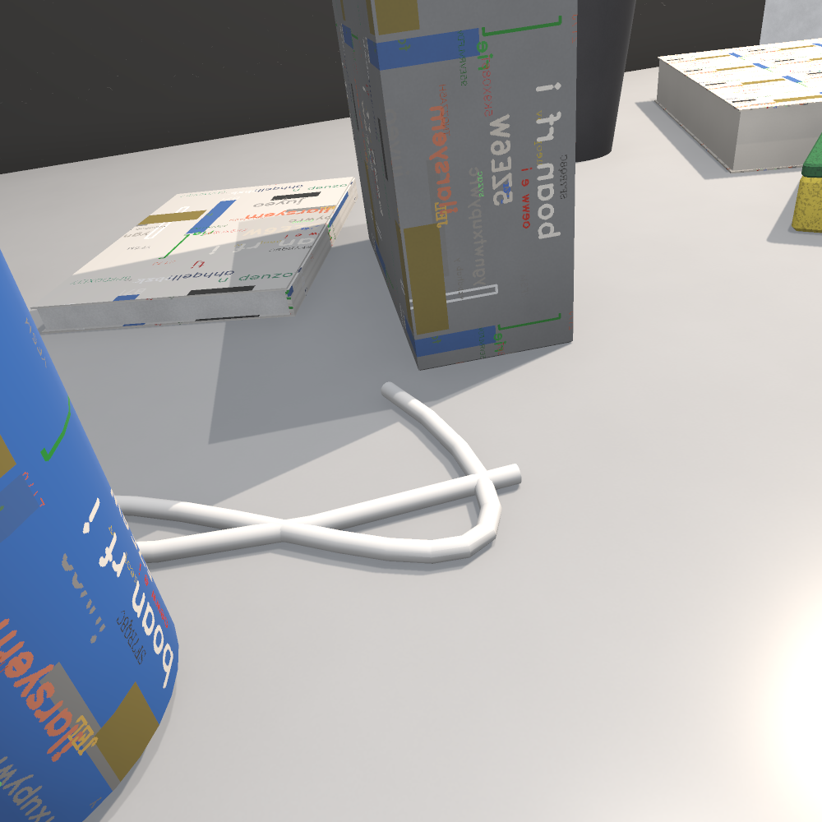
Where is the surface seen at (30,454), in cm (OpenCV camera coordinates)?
(-5.8, 0.7, 10.3)

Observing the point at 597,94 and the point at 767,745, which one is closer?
the point at 767,745

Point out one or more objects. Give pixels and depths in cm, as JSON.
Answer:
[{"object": "book", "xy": [208, 260], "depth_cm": 34.6}]

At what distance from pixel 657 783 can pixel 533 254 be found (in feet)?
0.548

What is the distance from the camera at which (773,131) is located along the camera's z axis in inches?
15.56

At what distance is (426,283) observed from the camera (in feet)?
0.773

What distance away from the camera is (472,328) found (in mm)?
248

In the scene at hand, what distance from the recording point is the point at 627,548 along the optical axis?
0.168 m

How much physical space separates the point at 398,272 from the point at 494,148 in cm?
6.1

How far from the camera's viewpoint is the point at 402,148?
21.1 cm

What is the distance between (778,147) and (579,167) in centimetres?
11.9

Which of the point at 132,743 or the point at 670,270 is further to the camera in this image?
the point at 670,270

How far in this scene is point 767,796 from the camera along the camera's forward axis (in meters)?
0.117

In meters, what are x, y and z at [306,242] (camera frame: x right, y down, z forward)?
(-0.054, -0.087, 0.352)

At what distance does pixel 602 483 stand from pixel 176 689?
0.392 feet

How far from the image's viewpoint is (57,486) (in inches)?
4.29

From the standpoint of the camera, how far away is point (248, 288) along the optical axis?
12.06 inches

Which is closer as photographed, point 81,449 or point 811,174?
point 81,449
